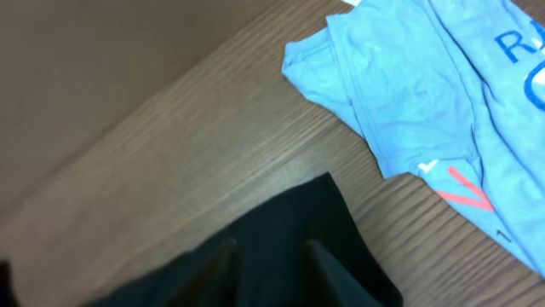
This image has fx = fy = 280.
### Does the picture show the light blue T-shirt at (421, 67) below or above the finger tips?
Above.

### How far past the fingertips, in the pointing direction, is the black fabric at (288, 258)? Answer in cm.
Around 13.6 centimetres.

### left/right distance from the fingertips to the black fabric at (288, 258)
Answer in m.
0.017 metres right.

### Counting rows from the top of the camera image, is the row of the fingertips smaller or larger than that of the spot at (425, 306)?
Smaller.

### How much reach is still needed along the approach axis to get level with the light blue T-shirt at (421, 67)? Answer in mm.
Around 230 millimetres.

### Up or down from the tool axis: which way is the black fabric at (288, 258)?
Down.

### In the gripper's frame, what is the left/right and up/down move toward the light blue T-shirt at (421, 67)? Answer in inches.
6.2 inches right, 1.3 inches up.

